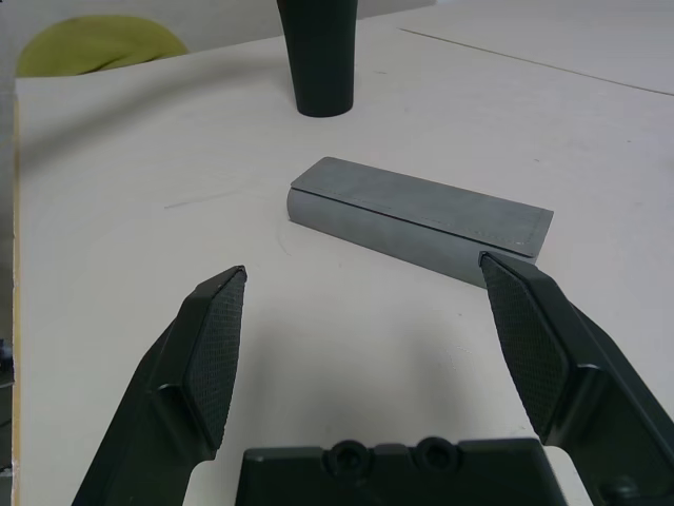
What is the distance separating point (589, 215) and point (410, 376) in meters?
0.194

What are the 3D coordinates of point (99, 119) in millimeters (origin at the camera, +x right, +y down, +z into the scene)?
(-247, -141, 435)

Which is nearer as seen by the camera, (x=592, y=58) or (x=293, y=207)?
(x=293, y=207)

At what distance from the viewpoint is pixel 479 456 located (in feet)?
0.202

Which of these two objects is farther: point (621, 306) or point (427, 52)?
point (427, 52)

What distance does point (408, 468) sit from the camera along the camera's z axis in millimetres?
61

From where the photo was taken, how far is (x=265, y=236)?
283mm

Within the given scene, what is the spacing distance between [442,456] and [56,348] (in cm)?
22.3

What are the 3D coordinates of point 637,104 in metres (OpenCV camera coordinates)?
(0.319, -0.154, 0.427)

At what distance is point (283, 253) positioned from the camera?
270mm

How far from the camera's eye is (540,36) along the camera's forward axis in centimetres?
61.5

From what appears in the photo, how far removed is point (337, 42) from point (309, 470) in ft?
1.263

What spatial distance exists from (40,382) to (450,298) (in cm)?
21.8

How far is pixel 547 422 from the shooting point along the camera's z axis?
0.086 m

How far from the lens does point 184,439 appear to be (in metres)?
0.087

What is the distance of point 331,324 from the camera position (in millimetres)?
226

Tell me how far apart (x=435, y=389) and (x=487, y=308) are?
6.2cm

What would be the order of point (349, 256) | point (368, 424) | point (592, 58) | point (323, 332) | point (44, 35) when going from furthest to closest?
point (44, 35), point (592, 58), point (349, 256), point (323, 332), point (368, 424)

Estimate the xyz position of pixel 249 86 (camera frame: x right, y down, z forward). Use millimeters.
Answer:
(-100, -199, 495)

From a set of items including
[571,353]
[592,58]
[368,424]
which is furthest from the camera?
[592,58]

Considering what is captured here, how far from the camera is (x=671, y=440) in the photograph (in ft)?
0.211

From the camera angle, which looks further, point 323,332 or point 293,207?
point 293,207

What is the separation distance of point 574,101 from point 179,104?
43.0cm
